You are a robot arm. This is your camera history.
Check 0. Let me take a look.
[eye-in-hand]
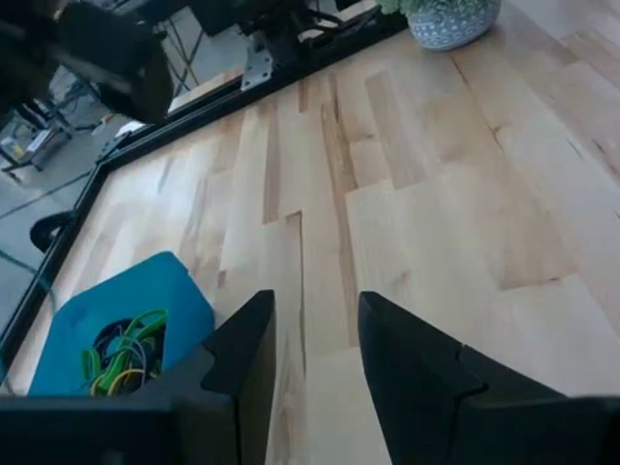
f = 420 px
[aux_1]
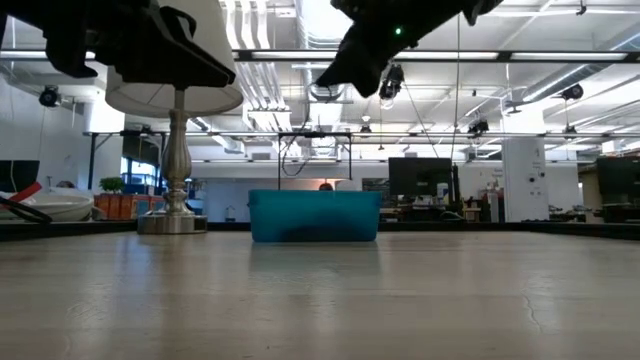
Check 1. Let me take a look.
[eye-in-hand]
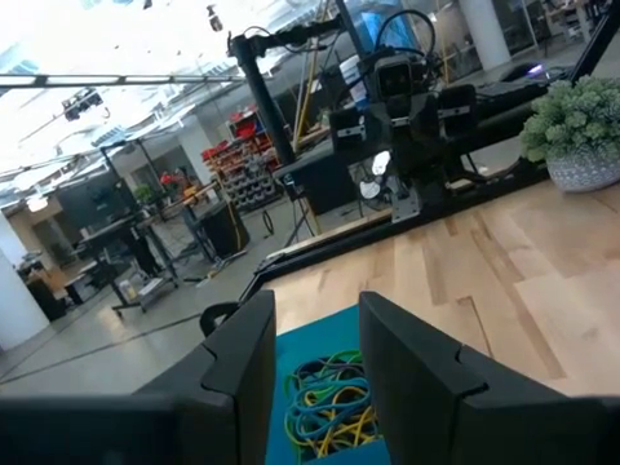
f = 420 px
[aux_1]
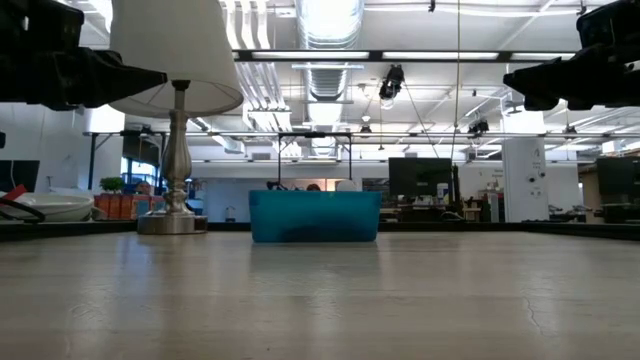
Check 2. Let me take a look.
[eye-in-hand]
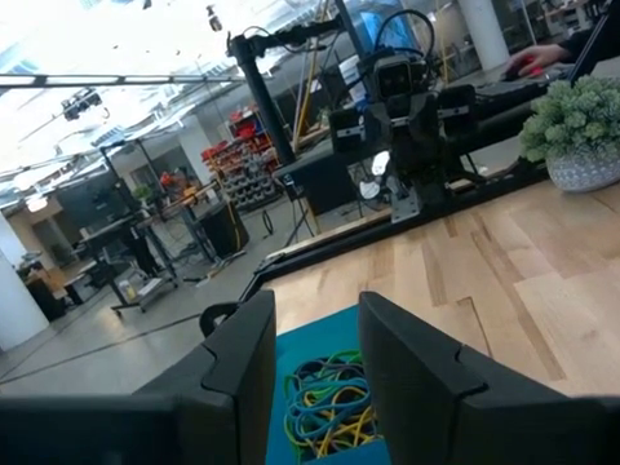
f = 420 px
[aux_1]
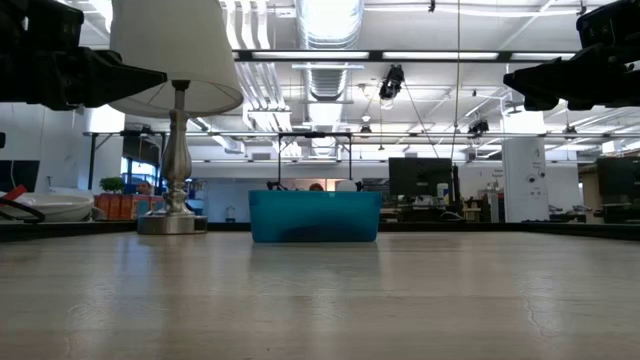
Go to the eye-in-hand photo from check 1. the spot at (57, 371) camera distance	309.0 centimetres
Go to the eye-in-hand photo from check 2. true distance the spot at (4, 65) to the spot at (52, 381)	268.0 centimetres
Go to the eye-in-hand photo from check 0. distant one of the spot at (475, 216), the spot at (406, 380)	the spot at (475, 216)
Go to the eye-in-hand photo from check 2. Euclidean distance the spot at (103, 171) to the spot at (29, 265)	123.5 centimetres
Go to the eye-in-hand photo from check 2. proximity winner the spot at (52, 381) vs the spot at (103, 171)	the spot at (52, 381)
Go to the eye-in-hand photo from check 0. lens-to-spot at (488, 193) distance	31.9 centimetres
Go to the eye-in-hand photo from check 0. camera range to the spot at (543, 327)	23.9 centimetres
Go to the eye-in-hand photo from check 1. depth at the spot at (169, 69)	421.0 centimetres
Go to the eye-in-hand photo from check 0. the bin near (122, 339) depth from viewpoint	32.8 centimetres
